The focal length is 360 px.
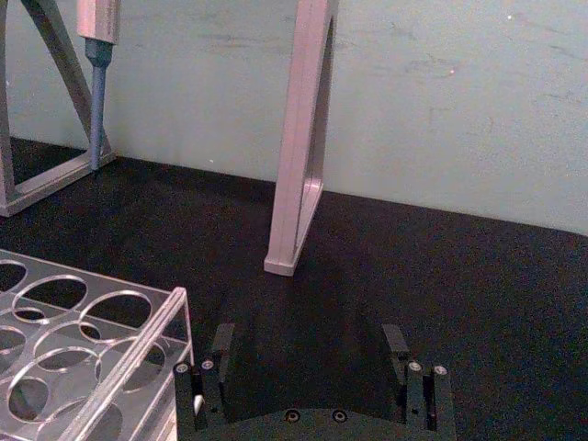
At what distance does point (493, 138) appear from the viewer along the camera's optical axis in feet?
1.280

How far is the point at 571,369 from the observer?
24.7 cm

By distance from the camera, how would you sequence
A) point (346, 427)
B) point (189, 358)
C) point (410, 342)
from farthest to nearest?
point (410, 342), point (189, 358), point (346, 427)

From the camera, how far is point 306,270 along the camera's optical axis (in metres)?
0.317

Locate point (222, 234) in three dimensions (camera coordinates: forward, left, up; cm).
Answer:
(35.2, 6.7, -1.4)

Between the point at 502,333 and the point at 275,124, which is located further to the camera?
the point at 275,124

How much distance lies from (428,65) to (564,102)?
0.140 meters

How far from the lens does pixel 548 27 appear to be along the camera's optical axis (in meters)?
0.334

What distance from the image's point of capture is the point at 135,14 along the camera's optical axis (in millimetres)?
408

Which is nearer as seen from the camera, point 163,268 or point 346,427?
point 346,427

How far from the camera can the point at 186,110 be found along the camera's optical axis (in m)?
0.452

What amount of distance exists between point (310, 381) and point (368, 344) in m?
0.052

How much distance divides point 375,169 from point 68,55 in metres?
0.361

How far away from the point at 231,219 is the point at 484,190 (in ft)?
0.957

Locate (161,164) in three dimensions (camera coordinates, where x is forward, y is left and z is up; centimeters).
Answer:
(48.2, 17.4, 7.5)

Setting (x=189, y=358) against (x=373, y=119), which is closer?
(x=189, y=358)

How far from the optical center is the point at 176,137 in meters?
0.473

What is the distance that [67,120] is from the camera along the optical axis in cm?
49.8

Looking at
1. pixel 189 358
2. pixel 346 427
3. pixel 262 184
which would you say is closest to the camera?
pixel 346 427

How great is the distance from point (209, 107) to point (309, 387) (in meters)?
0.346

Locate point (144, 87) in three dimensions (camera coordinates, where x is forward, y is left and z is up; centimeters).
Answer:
(44.8, 18.3, 16.6)

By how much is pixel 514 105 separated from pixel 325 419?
1.284 feet

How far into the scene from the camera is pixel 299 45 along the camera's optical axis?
0.252m
